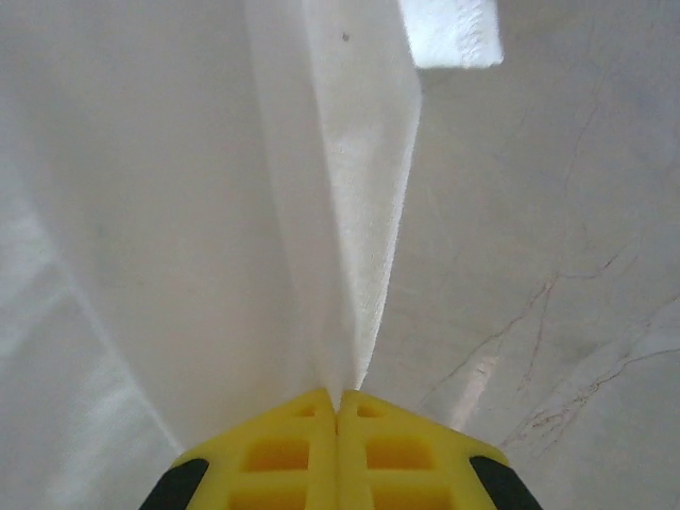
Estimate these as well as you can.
1. What's the camera's distance to the t-shirt @ (340, 214)?
Around 13.2 centimetres
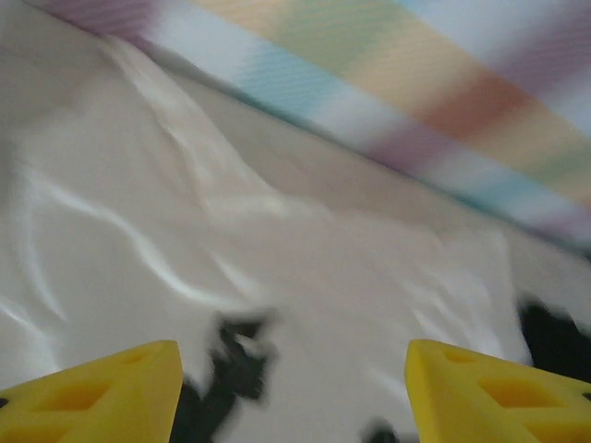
2. What's the camera's distance to the shirt cloth @ (323, 269)?
Around 36.9 centimetres
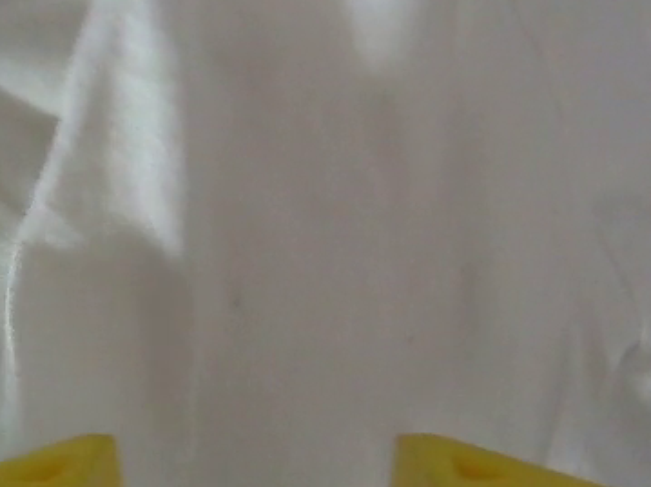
3. What's the camera's distance to point (597, 330)?
Around 25.7 centimetres
